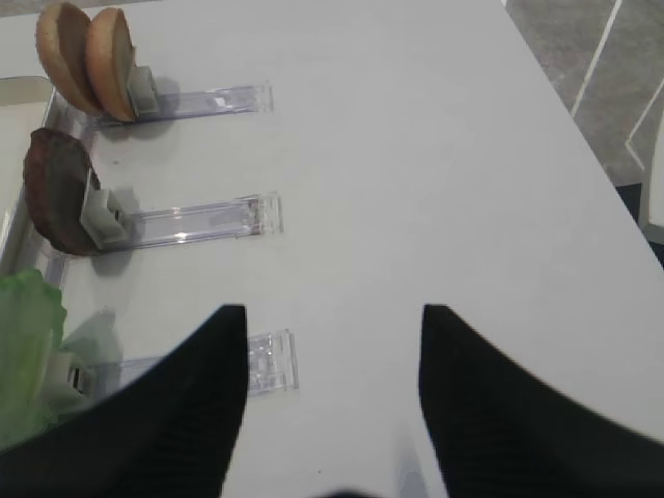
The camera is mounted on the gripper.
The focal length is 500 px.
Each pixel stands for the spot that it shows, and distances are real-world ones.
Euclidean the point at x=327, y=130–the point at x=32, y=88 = 11.5 in
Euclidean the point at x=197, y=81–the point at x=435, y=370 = 18.8 in
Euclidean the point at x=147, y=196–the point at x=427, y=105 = 10.5 in
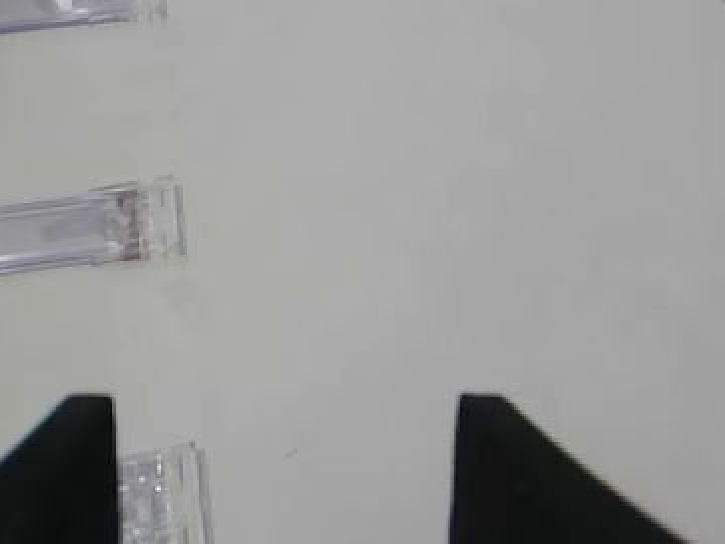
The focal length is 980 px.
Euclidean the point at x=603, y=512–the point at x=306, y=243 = 12.3 in
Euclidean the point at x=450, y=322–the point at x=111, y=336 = 5.1 in
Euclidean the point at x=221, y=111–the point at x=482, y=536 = 14.1 in
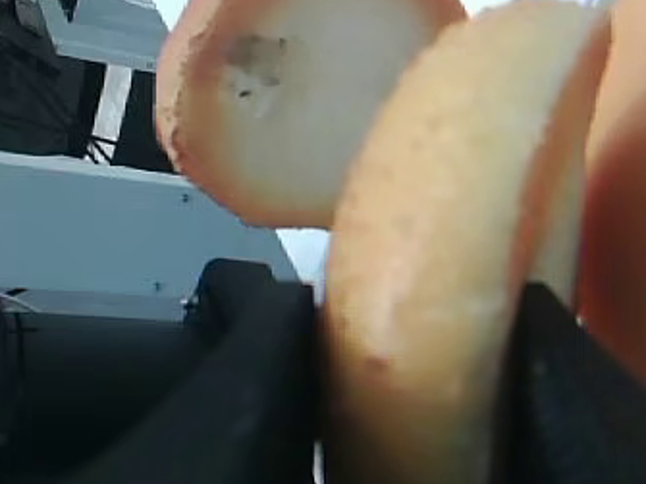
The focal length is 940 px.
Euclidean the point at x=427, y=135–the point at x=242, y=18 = 6.2 in
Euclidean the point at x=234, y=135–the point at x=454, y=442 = 7.1 in
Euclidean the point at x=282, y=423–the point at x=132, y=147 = 77.5 in
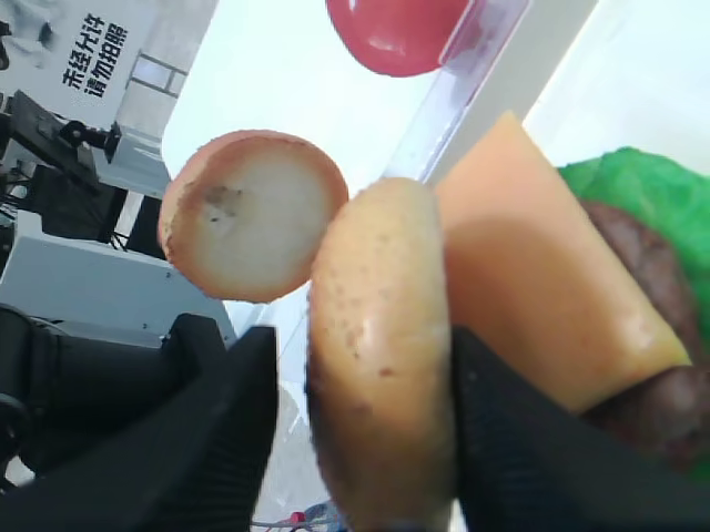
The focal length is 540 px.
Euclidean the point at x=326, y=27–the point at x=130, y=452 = 14.8 in
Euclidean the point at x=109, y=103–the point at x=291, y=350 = 100.6 in
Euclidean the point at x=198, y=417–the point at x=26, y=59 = 107.8 in
